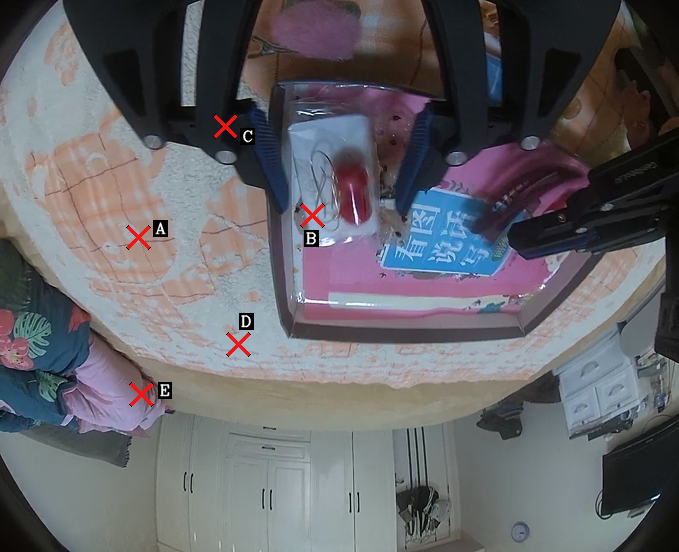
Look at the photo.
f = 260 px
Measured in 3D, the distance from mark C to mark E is 0.843 metres.
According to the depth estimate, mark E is 0.538 metres from the camera.
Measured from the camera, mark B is 0.140 metres away.
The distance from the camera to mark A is 0.189 metres.
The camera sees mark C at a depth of 0.061 metres.
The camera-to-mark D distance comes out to 0.348 metres.
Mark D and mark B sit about 0.281 metres from each other.
